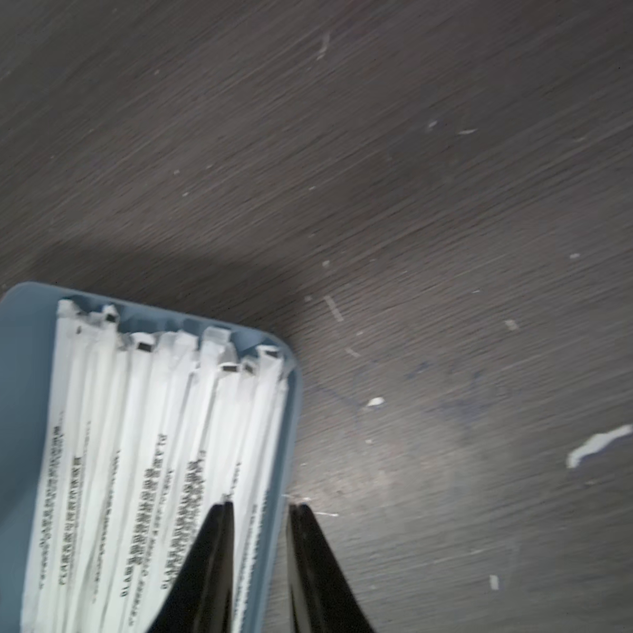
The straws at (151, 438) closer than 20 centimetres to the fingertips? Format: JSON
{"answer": true}

